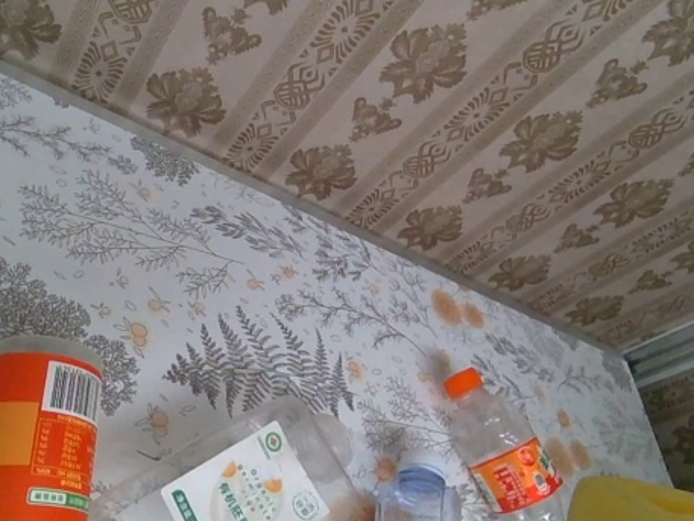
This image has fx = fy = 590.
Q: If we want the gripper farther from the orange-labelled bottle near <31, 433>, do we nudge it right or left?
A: right
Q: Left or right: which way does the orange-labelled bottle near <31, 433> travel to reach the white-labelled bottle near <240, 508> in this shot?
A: right
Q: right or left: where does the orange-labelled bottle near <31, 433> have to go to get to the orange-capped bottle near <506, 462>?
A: right
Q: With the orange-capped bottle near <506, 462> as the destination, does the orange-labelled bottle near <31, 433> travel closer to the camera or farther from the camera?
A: farther
